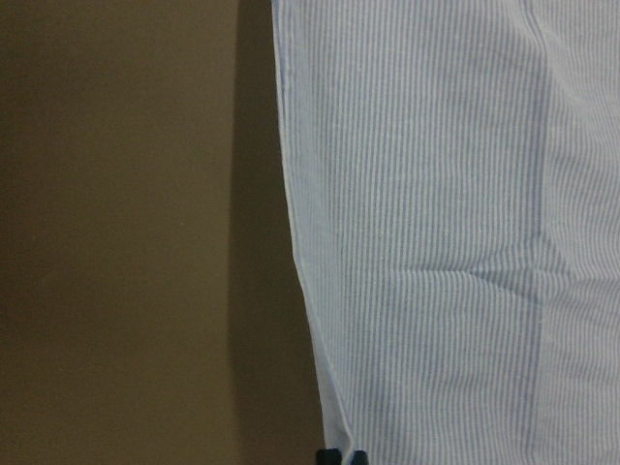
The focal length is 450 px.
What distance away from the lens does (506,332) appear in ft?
0.675

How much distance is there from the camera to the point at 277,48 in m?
0.195

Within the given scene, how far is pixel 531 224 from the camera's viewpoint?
0.690 ft

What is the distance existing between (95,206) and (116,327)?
0.049 metres

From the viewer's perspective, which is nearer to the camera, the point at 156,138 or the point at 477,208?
the point at 156,138

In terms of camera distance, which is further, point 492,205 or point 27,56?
point 492,205

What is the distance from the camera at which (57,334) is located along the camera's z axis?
17.4 centimetres

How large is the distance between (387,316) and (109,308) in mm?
114

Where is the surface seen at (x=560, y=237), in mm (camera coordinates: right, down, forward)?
(118, 1, 212)

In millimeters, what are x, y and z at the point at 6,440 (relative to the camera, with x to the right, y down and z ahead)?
(-115, 77, 168)

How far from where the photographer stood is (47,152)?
0.177 meters

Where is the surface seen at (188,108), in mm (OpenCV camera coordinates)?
(-51, -53, 188)

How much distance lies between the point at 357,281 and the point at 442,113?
0.087m

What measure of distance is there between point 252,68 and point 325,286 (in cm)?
9.8

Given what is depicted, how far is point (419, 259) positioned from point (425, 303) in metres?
0.020

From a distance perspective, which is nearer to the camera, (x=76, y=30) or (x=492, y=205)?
(x=76, y=30)

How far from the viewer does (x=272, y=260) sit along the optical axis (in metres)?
0.190

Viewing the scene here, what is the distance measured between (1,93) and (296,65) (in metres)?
0.118

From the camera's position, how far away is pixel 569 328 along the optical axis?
21.1cm

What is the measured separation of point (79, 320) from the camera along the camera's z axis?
0.576 ft

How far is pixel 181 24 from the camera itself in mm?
189
